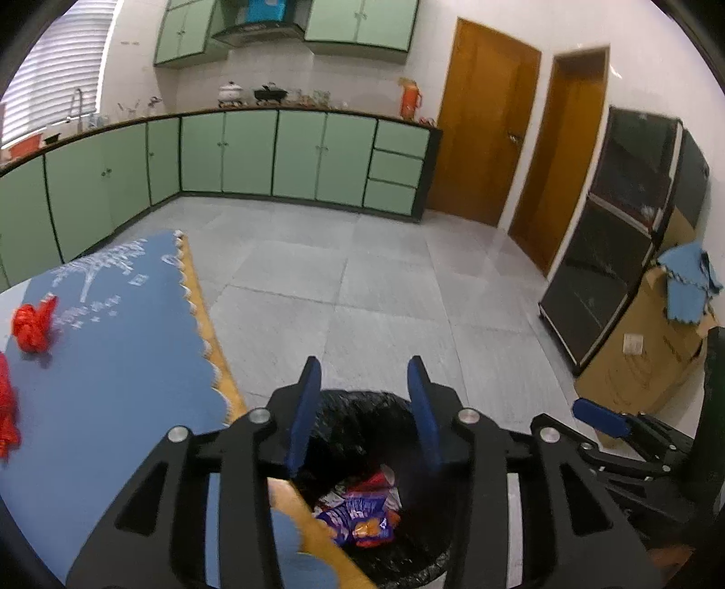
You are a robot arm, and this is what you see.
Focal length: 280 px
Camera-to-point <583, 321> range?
Looks like 3 feet.
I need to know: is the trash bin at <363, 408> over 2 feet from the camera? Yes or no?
no
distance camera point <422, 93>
Maybe 6 feet.
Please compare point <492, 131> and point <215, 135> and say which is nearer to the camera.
Point <215, 135> is closer to the camera.
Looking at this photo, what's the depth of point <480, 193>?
Its depth is about 8 feet.
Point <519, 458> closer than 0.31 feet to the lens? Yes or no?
yes
